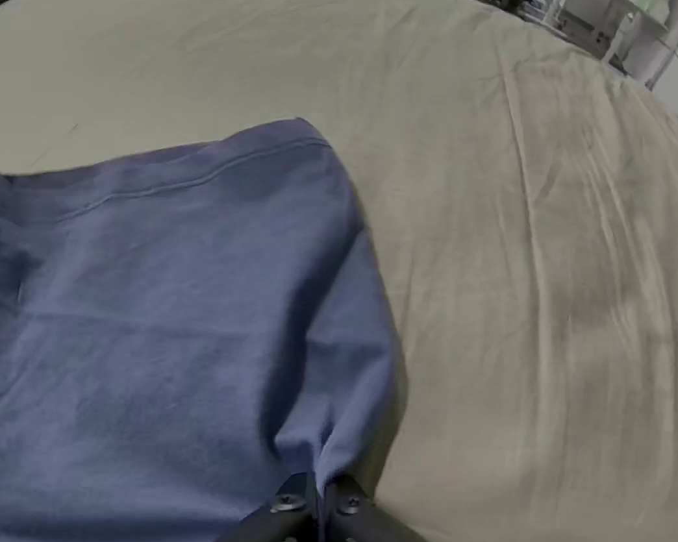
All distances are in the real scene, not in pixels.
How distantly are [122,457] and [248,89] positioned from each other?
19.7 centimetres

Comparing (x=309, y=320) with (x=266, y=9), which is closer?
(x=309, y=320)

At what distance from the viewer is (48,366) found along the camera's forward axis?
9.5 cm

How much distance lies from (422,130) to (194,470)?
0.647ft

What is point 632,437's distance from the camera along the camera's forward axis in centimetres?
11.8

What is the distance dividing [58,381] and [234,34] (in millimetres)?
269

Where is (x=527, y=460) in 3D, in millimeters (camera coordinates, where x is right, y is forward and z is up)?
(67, 107, -64)

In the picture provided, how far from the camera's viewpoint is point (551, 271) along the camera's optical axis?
0.158 metres

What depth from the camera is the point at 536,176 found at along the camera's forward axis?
0.199 metres

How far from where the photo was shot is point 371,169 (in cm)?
17.2

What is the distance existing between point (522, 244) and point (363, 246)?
81 mm

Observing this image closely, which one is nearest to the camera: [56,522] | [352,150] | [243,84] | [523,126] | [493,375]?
[56,522]

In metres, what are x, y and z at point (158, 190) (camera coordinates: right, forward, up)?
(-0.075, 0.141, 0.036)

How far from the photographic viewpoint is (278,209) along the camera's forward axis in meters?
0.141

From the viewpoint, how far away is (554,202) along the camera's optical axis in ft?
0.618

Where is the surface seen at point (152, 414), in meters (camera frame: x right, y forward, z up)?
(-0.055, 0.094, -0.041)

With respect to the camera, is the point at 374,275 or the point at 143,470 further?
the point at 374,275

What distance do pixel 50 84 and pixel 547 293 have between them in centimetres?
33.5

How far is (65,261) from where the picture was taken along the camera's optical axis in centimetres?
11.7

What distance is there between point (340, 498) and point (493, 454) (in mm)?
58

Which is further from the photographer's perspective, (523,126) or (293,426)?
(523,126)

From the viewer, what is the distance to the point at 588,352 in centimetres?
13.7

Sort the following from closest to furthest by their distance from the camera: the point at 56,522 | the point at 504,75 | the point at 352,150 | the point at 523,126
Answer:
the point at 56,522, the point at 352,150, the point at 523,126, the point at 504,75
